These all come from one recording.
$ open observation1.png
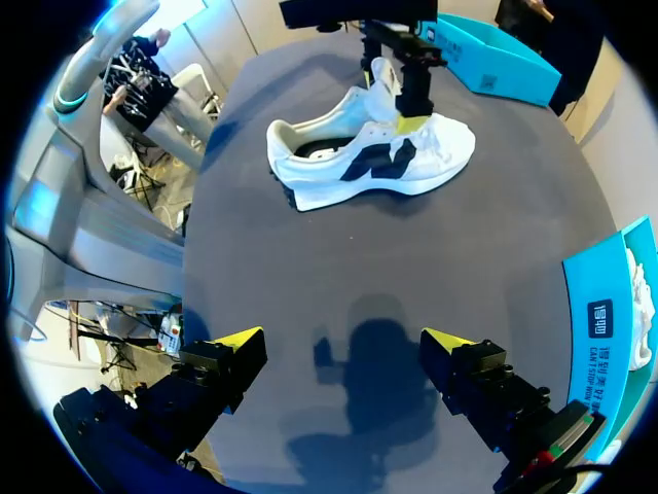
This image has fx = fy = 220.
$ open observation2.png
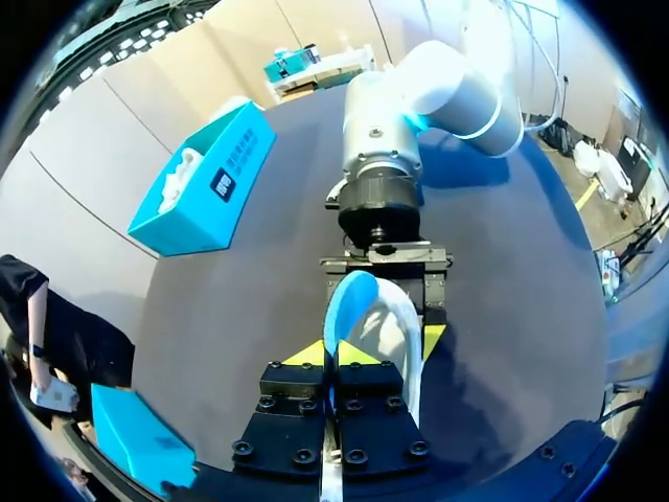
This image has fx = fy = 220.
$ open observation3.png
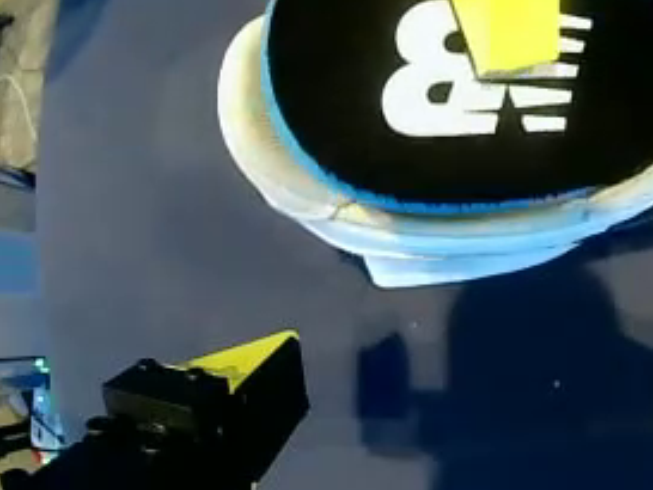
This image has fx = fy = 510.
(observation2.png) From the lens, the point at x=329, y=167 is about 0.400m away.
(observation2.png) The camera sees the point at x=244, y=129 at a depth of 0.426m.
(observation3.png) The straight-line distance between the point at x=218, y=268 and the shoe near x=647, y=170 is 0.202m.
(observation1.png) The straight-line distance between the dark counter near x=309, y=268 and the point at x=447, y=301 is 0.180m.
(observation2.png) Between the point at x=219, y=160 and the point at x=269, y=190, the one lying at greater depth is the point at x=269, y=190.
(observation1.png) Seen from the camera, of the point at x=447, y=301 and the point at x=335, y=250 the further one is the point at x=335, y=250.
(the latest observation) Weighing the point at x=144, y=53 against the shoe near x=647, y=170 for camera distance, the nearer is the shoe near x=647, y=170.
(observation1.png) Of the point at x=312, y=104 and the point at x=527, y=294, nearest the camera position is the point at x=527, y=294.
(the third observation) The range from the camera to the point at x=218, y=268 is 0.247m.
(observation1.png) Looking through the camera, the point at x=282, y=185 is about 0.319m away.
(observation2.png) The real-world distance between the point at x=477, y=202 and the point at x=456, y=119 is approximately 0.134m.
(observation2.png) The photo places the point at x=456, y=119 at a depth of 0.178m.
